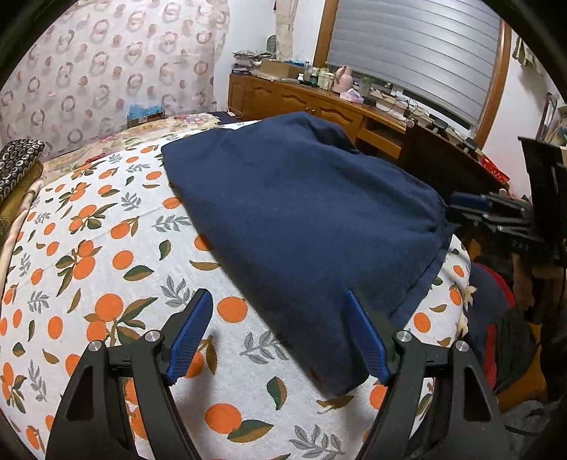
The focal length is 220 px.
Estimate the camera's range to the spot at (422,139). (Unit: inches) 24.2 inches
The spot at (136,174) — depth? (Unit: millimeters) 233 millimeters
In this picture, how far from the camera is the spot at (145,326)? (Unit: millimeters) 120 millimeters
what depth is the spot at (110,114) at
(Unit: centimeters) 119.2 centimeters
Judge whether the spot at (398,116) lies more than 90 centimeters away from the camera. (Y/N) Y
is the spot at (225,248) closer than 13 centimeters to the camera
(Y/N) N
